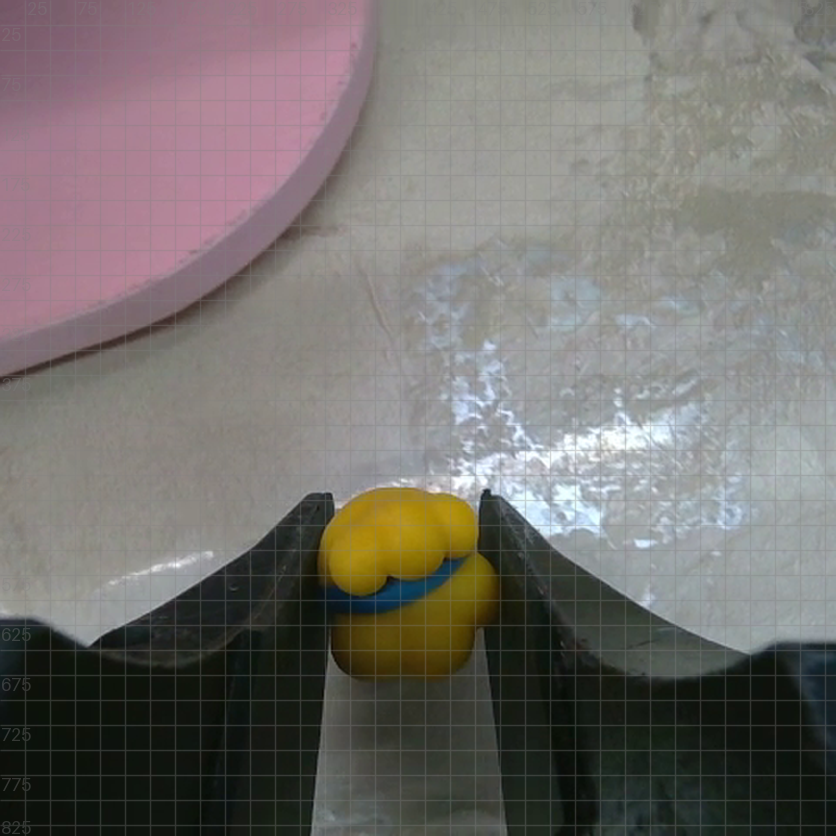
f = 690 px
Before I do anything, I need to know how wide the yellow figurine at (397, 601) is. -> 28 millimeters
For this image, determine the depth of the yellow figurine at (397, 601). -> 103 millimeters
